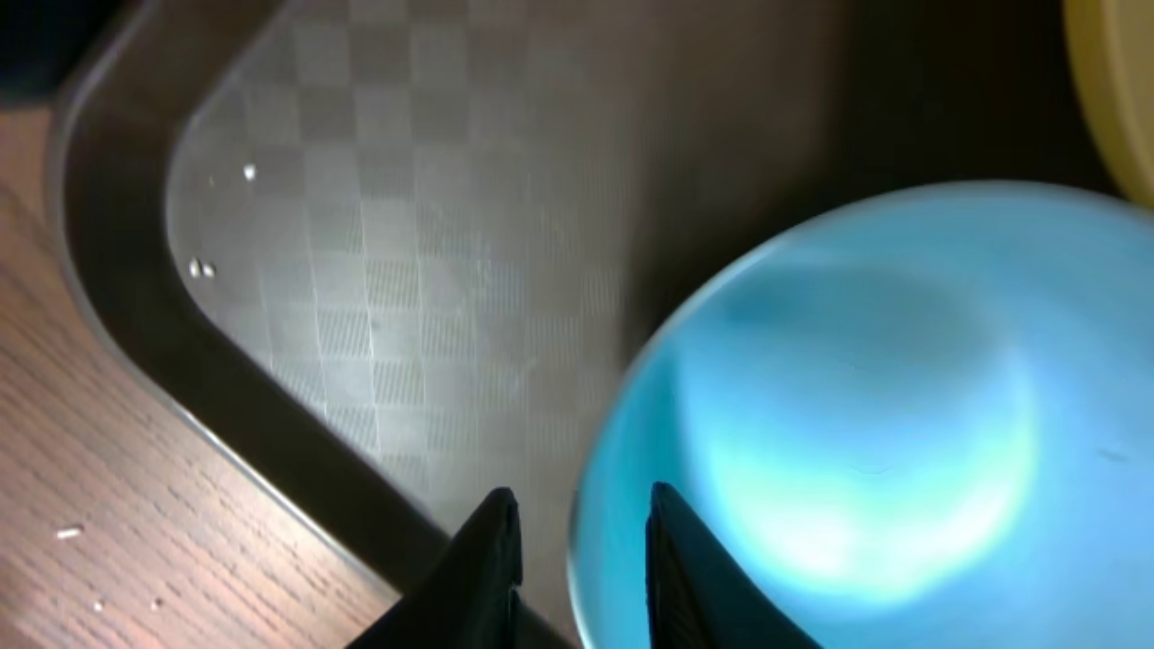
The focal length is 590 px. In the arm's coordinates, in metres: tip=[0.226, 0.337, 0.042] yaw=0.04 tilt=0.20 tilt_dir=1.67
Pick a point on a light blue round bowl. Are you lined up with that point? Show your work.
Light blue round bowl: at (888, 397)
Spot straight below the gripper: (574, 416)
Gap right in the image ≈ 0.070 m
Gap up in the image ≈ 0.010 m
Image right, in the arm's axes = (cos(yaw), sin(yaw)) = (cos(0.04), sin(0.04)) = (0.999, 0.040)
Image up, in the arm's axes = (-sin(yaw), cos(yaw)) = (-0.040, 0.999)
Move = gap right · image right + gap up · image up = 0.070 · (0.999, 0.040) + 0.010 · (-0.040, 0.999) = (0.070, 0.013) m
Goal = tip + move = (0.226, 0.337) + (0.070, 0.013) = (0.296, 0.350) m
Length of the move = √(0.070² + 0.013²) = 0.071 m
Lined up (within 0.02 m)? 0.071 ≥ 0.02, so no
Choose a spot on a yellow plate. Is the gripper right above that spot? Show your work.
Yellow plate: at (1115, 116)
Spot straight below the gripper: (574, 416)
Gap right in the image ≈ 0.104 m
Gap up in the image ≈ 0.070 m
Image right, in the arm's axes = (cos(yaw), sin(yaw)) = (cos(0.04), sin(0.04)) = (0.999, 0.040)
Image up, in the arm's axes = (-sin(yaw), cos(yaw)) = (-0.040, 0.999)
Move = gap right · image right + gap up · image up = 0.104 · (0.999, 0.040) + 0.070 · (-0.040, 0.999) = (0.101, 0.074) m
Goal = tip + move = (0.226, 0.337) + (0.101, 0.074) = (0.327, 0.411) m
Length of the move = √(0.101² + 0.074²) = 0.125 m
Lined up (within 0.02 m)? 0.125 ≥ 0.02, so no
